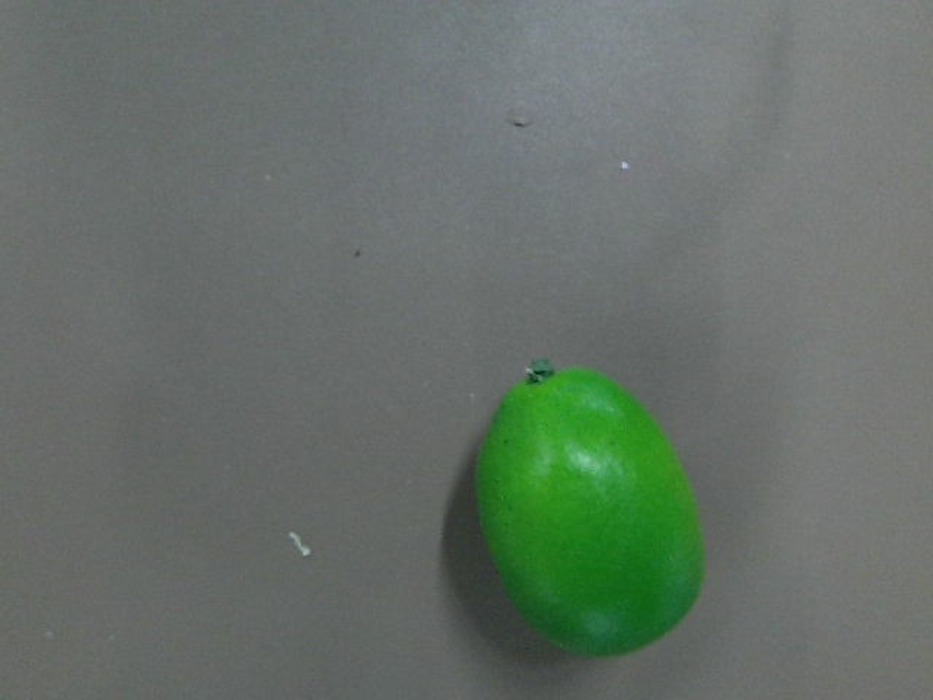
- What's the end-to-end length of the green lemon?
a) 16 cm
b) 11 cm
c) 7 cm
- c
- Looking at this photo, what's the depth of the green lemon?
a) 27 cm
b) 15 cm
- b
- How wide must the gripper open to fit around the green lemon?
a) 5 cm
b) 2 cm
- a
